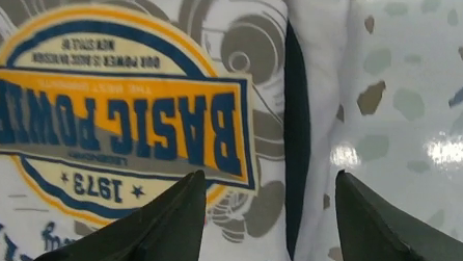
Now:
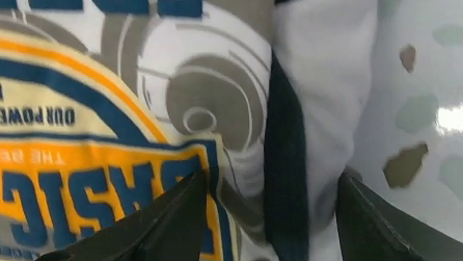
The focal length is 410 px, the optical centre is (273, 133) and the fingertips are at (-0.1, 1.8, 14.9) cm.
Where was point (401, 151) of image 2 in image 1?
[368, 87]
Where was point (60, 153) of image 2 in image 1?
[148, 86]
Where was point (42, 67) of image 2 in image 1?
[140, 30]
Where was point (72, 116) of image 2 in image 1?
[157, 62]
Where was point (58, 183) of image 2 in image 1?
[145, 107]
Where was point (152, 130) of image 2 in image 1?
[208, 70]
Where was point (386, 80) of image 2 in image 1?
[356, 39]
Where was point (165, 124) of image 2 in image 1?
[218, 63]
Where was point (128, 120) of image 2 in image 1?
[192, 63]
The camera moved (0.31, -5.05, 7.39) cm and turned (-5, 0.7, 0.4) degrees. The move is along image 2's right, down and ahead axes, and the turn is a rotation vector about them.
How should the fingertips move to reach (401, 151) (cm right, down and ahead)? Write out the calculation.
Same point in image 1: (368, 87)
Lens distortion: small
Without the rotation = (368, 87) rotated by (5, -0.7, -0.4) degrees = (364, 50)
Shift in y = 50 - 151 = -101 px
Pixels from centre = 50 - 133 = -83 px
Depth = (focal length · move down - pixels from centre · move ahead) / shift = (410 · (-5.05) - (-83) · 7.39) / (-101) = (-2070.5 - (-613.37)) / (-101) = -1457.13 / (-101) = 14.4 cm
Right of the camera = (x - centre x) · depth / focal length = (401 - 273) · 14.4 / 410 = 4.5 cm
Down from the camera = (y - centre y) · depth / focal length = (151 - 133) · 14.4 / 410 = 0.6 cm
Offset = (right, down, depth) - fingertips = (4.5, 0.6, 14.4) - (-0.1, 1.8, 14.9) = (4.6, -1.2, -0.5) cm
Between the fingers? maybe
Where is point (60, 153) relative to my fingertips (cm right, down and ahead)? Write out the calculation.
Same point in image 1: (148, 86)
Lens distortion: small
Without the rotation = (148, 86) rotated by (5, -0.7, -0.4) degrees = (140, 50)
Shift in y = 50 - 153 = -103 px
Pixels from centre = 50 - 133 = -83 px
Depth = (focal length · move down - pixels from centre · move ahead) / shift = (410 · (-5.05) - (-83) · 7.39) / (-103) = (-2070.5 - (-613.37)) / (-103) = -1457.13 / (-103) = 14.1 cm
Right of the camera = (x - centre x) · depth / focal length = (60 - 273) · 14.1 / 410 = -7.3 cm
Down from the camera = (y - centre y) · depth / focal length = (153 - 133) · 14.1 / 410 = 0.7 cm
Offset = (right, down, depth) - fingertips = (-7.3, 0.7, 14.1) - (-0.1, 1.8, 14.9) = (-7.2, -1.1, -0.8) cm
Between the fingers? no
